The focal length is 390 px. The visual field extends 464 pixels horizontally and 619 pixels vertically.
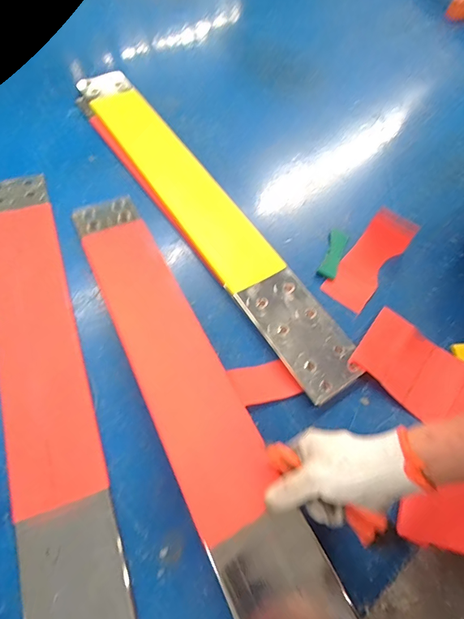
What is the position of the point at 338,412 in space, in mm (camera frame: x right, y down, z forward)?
(135, 130, 492)

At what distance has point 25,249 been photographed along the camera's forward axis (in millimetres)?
578

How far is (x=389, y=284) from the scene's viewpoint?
0.609 m

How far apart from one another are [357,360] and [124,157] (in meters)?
0.530

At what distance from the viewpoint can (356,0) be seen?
1.206 m

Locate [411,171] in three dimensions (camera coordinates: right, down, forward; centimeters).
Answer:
(34.6, -26.6, 75.2)

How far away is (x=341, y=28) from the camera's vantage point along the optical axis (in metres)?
1.201

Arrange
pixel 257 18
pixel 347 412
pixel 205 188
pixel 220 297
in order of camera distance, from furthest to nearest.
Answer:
1. pixel 257 18
2. pixel 205 188
3. pixel 220 297
4. pixel 347 412

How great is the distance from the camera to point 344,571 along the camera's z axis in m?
0.411

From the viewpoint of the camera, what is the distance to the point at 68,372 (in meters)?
0.493

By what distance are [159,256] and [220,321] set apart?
5.19 inches

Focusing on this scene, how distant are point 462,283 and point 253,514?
48.7 cm

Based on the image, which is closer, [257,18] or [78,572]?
[78,572]

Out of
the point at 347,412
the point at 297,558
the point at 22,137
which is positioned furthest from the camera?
the point at 22,137

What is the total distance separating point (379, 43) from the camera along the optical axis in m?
1.186

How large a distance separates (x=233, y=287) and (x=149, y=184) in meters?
0.249

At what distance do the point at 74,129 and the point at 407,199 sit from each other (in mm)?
646

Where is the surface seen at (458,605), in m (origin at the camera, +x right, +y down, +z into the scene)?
(0.233, 0.304, 0.400)

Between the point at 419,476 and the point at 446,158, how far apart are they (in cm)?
70.9

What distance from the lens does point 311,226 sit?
0.654 metres

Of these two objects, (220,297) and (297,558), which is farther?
(220,297)

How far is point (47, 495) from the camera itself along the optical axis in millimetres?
414
